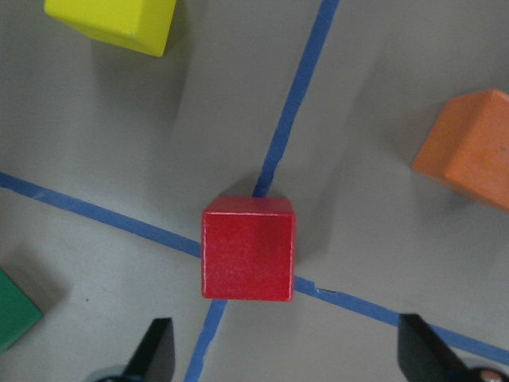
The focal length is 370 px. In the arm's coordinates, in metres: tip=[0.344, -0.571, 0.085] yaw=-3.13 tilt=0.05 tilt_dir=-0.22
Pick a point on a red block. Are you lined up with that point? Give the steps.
Red block: pixel (248, 232)
Spot straight below the gripper: (282, 296)
Error right in the image ≈ -0.018 m
Error up in the image ≈ 0.035 m
Image right, in the arm's axes = (cos(yaw), sin(yaw)) = (cos(-3.13), sin(-3.13)) = (-1.000, -0.012)
Image up, in the arm's axes = (-sin(yaw), cos(yaw)) = (0.012, -1.000)
Move = error right × image right + error up × image up = -0.018 × (-1.000, -0.012) + 0.035 × (0.012, -1.000) = (0.018, -0.035) m
Target = tip + move = (0.344, -0.571) + (0.018, -0.035) = (0.362, -0.606) m
Length of the move = √(0.018² + (-0.035)²) = 0.039 m
Lined up (within 0.02 m)? 0.039 ≥ 0.02, so no
